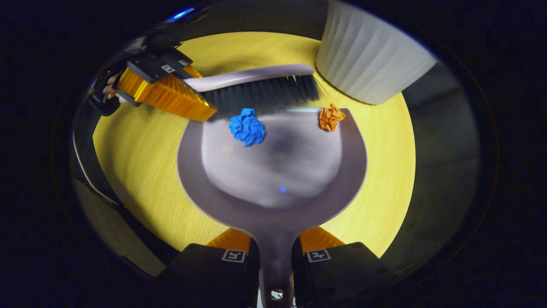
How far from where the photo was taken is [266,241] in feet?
0.31

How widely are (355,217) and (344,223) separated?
0.02m

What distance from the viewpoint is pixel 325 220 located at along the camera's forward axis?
0.11m

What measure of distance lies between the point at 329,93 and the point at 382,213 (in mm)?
301

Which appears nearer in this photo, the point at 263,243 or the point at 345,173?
the point at 263,243

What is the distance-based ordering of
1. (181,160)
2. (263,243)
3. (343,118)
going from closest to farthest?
(263,243) < (181,160) < (343,118)

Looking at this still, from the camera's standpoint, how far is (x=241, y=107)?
0.16m

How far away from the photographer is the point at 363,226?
0.18 metres

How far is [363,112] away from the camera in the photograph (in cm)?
23.4

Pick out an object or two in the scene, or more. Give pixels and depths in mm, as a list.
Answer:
- broom [256,83]: 146 mm
- crumpled blue paper ball [246,127]: 166 mm
- dustpan [273,171]: 166 mm

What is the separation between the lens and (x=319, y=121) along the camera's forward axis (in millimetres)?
181

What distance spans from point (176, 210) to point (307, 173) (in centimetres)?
23.8

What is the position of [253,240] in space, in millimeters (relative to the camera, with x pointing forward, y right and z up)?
(92, -17, -78)

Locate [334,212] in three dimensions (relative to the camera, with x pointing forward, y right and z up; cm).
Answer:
(11.2, 5.8, -6.0)

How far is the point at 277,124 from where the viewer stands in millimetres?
180

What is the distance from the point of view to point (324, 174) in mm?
161

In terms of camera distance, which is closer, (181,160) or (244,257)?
(244,257)

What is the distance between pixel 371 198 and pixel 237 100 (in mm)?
280
